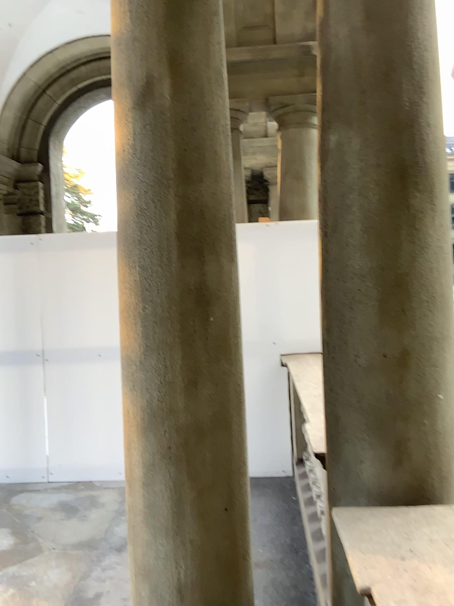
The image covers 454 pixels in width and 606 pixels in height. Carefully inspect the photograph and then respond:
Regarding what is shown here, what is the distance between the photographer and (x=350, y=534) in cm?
140

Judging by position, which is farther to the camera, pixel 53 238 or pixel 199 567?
pixel 53 238

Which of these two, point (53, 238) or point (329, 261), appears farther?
point (53, 238)

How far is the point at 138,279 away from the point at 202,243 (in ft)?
0.73

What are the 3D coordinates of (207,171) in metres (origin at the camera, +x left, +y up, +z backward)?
(0.06, 0.40, -1.66)

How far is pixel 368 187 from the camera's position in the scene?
1.59 m

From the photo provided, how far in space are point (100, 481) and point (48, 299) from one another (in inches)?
61.8

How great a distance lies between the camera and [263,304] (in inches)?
176

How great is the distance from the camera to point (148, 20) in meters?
1.60

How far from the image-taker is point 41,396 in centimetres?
461

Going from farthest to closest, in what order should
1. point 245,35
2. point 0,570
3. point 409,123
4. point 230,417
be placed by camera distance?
point 245,35 > point 0,570 > point 230,417 > point 409,123

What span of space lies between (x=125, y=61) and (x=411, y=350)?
1.23m

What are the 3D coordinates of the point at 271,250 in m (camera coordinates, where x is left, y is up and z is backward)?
(-0.36, 0.43, -4.46)

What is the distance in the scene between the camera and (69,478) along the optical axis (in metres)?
4.55

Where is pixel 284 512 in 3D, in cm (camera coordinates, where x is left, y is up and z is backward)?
(-40, -145, -383)

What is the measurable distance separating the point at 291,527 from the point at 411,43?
3.00 m

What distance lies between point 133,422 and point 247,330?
9.43 ft

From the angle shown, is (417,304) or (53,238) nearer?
(417,304)

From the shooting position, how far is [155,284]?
1634 millimetres

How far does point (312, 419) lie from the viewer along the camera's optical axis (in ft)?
9.82

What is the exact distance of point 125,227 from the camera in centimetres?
169

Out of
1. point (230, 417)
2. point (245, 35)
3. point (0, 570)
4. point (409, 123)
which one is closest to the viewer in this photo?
point (409, 123)

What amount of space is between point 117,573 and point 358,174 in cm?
268
